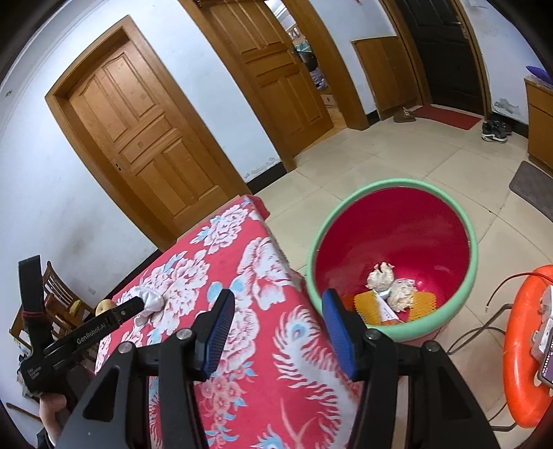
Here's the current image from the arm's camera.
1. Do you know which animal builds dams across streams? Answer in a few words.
The beaver
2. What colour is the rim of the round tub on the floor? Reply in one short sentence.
The rim of the tub is green.
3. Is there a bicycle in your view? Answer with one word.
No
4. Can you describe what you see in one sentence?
A table with a red and white floral cloth stands beside a round tub holding a few crumpled items on a tiled floor, with wooden doors in the background and black gripper fingers in the foreground.
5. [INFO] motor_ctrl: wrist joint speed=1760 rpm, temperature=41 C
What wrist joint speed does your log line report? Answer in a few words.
1760 rpm
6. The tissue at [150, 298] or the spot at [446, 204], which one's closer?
spot at [446, 204]
